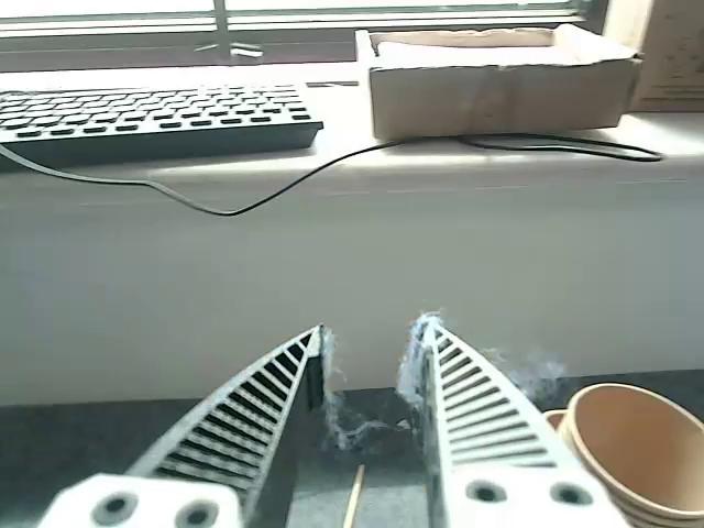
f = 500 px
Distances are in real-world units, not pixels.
* **distance between the spot at pixel (681, 114) and the spot at pixel (122, 219):** 44.7cm
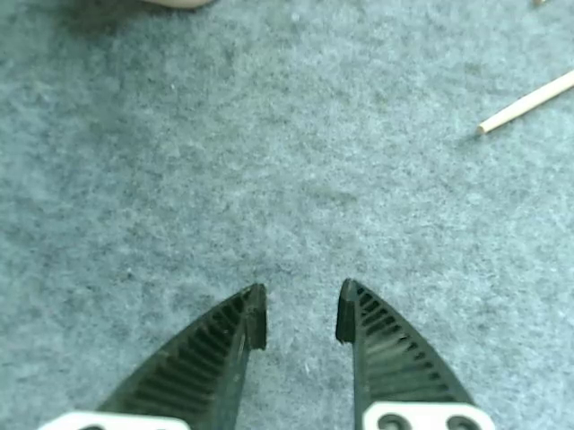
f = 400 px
* **distance between the spot at pixel (271, 128) and the spot at pixel (34, 313):** 10.0cm
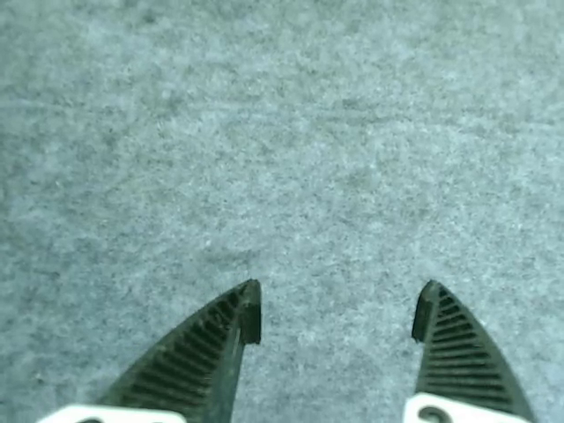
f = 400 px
* **distance between the spot at pixel (144, 287) and the spot at pixel (319, 385):** 7.2cm
